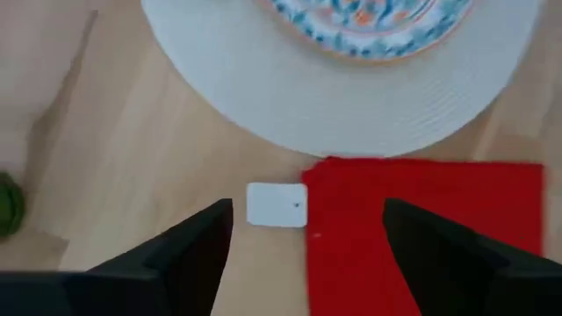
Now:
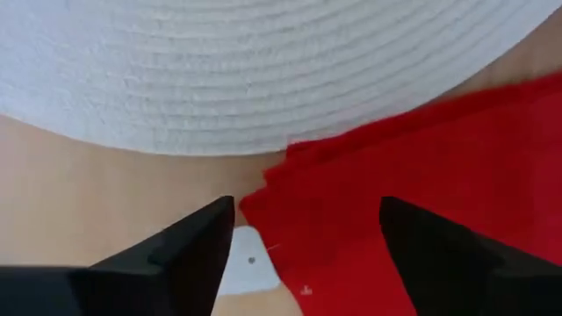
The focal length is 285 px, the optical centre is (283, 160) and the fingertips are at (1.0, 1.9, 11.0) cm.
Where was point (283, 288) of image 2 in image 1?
[303, 232]
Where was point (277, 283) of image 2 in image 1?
[304, 224]
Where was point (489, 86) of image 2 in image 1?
[434, 159]
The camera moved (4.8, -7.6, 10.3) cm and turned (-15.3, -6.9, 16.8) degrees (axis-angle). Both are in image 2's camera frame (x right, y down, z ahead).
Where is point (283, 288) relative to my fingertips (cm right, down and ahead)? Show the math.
Match in image 1: (303, 232)
Lens distortion: small
Corrected for the turn = (303, 232) rotated by (15.3, 6.9, -16.8) degrees = (346, 142)
Shift in y = 142 - 288 = -146 px
Pixels from centre = 142 - 160 = -18 px
Depth = (focal length * move down - pixels from centre * move ahead) / shift = (285 * (-7.6) - (-18) * 10.3) / (-146) = (-2166 - (-185.4)) / (-146) = -1980.6 / (-146) = 13.6 cm
Right of the camera = (x - centre x) * depth / focal length = (283 - 283) * 13.6 / 285 = 0.0 cm
Down from the camera = (y - centre y) * depth / focal length = (288 - 160) * 13.6 / 285 = 6.1 cm
Offset = (right, down, depth) - fingertips = (0.0, 6.1, 13.6) - (1.0, 1.9, 11.0) = (-1.0, 4.2, 2.6) cm
Is that point where the fingertips would close? no
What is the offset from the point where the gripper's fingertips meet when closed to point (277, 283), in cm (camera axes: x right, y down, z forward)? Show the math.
Match in image 1: (304, 224)
Lens distortion: small
Corrected for the turn = (304, 224) rotated by (15.3, 6.9, -16.8) degrees = (345, 134)
Shift in y = 134 - 283 = -149 px
Pixels from centre = 134 - 160 = -26 px
Depth = (focal length * move down - pixels from centre * move ahead) / shift = (285 * (-7.6) - (-26) * 10.3) / (-149) = (-2166 - (-267.8)) / (-149) = -1898.2 / (-149) = 12.7 cm
Right of the camera = (x - centre x) * depth / focal length = (277 - 283) * 12.7 / 285 = -0.3 cm
Down from the camera = (y - centre y) * depth / focal length = (283 - 160) * 12.7 / 285 = 5.5 cm
Offset = (right, down, depth) - fingertips = (-0.3, 5.5, 12.7) - (1.0, 1.9, 11.0) = (-1.3, 3.6, 1.7) cm
Is that point where the fingertips would close? no
